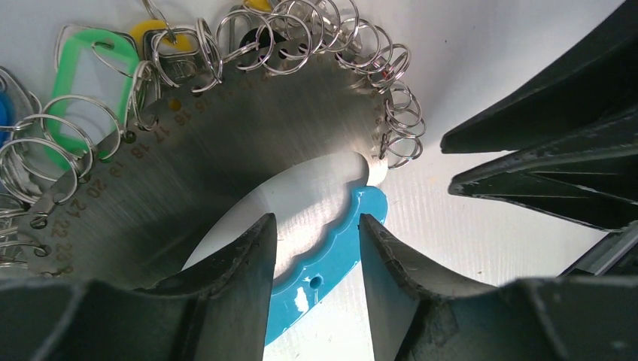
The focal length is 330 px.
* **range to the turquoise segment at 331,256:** 0.170 m.
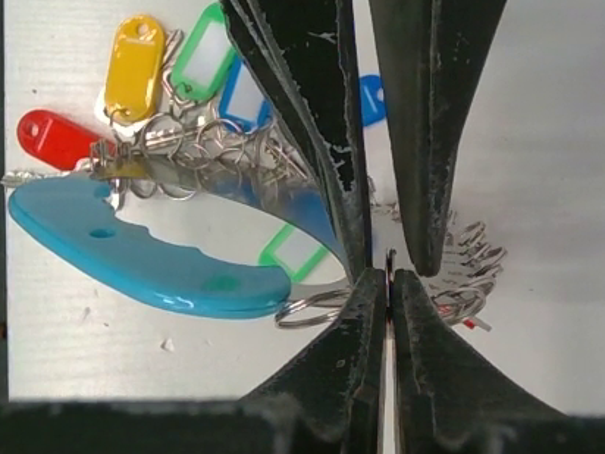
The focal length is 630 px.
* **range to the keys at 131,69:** 0.300 m.
